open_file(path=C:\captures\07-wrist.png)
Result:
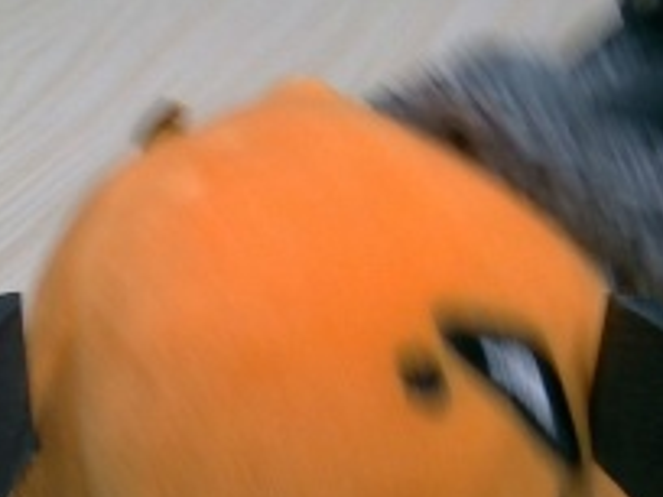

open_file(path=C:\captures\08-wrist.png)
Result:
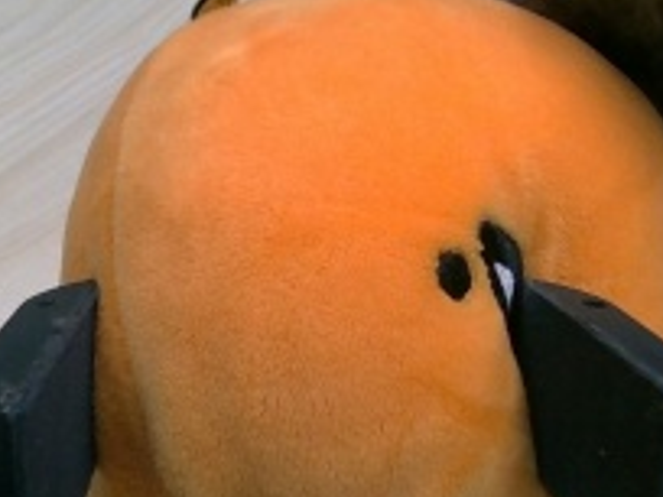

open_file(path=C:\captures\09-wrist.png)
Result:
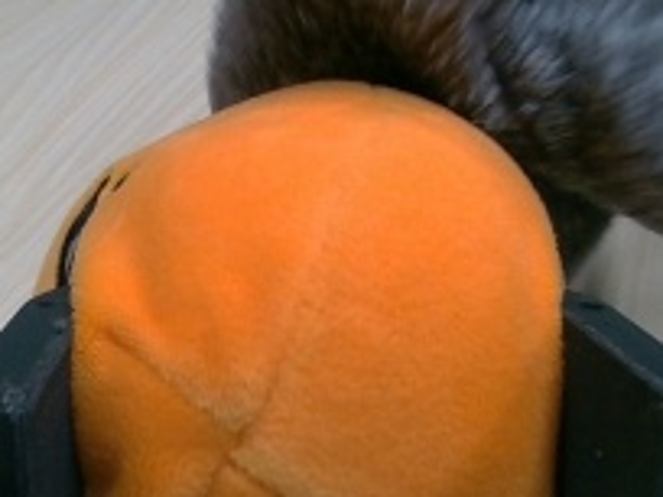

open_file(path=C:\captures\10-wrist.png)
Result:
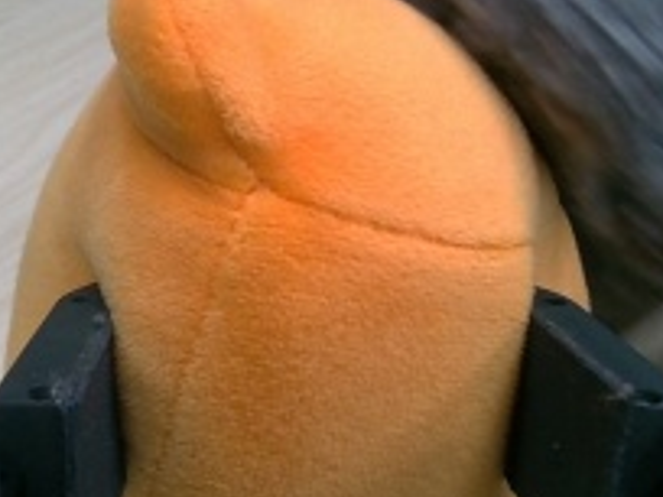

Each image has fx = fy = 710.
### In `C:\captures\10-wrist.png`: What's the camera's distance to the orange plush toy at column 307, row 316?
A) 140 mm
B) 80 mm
B) 80 mm

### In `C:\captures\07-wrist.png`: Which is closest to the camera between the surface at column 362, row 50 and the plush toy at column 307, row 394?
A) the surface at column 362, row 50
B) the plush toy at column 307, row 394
B) the plush toy at column 307, row 394

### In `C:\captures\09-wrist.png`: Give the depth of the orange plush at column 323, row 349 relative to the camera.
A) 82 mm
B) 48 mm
A) 82 mm

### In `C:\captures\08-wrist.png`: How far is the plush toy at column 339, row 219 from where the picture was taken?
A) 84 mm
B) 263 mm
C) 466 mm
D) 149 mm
A) 84 mm

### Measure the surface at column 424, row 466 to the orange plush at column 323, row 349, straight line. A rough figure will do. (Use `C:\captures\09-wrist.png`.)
18 mm

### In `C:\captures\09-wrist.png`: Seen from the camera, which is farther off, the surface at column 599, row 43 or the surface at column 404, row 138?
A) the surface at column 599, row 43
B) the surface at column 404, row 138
A) the surface at column 599, row 43

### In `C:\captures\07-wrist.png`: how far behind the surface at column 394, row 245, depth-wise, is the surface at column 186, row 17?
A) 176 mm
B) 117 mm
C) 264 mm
C) 264 mm

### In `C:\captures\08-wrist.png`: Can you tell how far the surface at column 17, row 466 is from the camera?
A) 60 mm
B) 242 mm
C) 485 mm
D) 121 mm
A) 60 mm

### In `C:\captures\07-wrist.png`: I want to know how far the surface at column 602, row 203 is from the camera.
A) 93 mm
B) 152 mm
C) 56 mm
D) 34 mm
B) 152 mm

